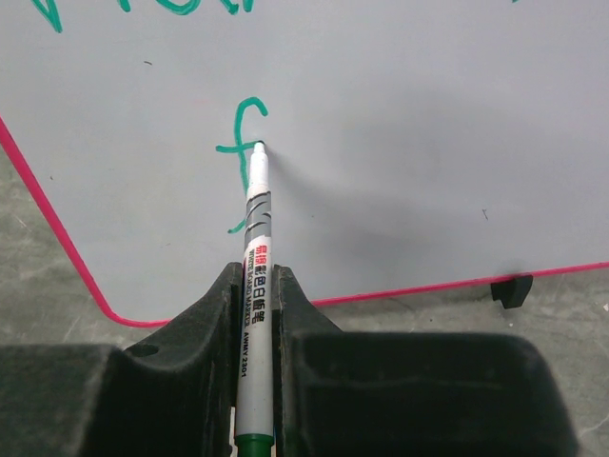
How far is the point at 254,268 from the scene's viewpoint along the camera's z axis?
135 millimetres

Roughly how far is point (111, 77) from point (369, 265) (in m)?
0.180

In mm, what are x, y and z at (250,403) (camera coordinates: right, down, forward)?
(-13, 43, 100)

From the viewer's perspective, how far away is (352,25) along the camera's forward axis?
0.162m

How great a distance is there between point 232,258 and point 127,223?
6.2 centimetres

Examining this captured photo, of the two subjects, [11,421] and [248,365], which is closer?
[11,421]

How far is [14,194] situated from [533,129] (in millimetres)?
344

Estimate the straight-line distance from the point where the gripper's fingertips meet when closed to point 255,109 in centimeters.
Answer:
7.8

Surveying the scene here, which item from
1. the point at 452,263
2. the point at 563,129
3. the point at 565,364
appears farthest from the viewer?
the point at 565,364

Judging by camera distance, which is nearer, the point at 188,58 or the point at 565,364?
the point at 188,58

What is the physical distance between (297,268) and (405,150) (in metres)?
0.096

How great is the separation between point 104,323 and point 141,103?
7.37 inches

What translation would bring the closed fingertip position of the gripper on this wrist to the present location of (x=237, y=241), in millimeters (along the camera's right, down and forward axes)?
(-23, -11, 85)

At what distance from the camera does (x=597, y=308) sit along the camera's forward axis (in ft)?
1.085

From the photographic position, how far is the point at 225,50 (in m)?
0.161

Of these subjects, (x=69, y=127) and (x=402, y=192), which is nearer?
(x=69, y=127)

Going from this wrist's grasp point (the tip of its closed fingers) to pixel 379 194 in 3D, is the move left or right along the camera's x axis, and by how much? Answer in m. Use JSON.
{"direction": "right", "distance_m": 0.055}

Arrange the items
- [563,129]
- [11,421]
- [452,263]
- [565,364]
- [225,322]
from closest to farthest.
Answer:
1. [11,421]
2. [225,322]
3. [563,129]
4. [452,263]
5. [565,364]

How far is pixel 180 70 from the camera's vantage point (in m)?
0.163

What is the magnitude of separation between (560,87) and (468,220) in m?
0.084

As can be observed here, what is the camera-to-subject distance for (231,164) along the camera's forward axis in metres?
0.199

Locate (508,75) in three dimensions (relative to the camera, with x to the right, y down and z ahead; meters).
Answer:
(0.091, -0.068, 0.189)

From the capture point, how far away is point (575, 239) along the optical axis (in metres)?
0.282

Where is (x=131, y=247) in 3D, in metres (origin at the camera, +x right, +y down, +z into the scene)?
(-0.096, 0.010, 0.224)

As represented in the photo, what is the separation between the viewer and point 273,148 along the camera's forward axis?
0.196 meters

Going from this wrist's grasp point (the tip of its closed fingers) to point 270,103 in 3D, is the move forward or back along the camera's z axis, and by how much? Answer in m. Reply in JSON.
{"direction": "forward", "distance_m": 0.031}

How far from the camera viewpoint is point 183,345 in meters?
0.080
